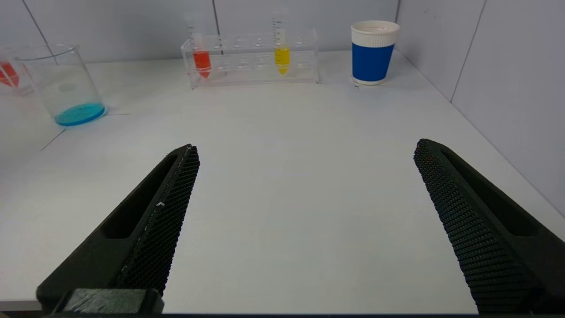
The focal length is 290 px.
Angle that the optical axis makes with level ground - 38°
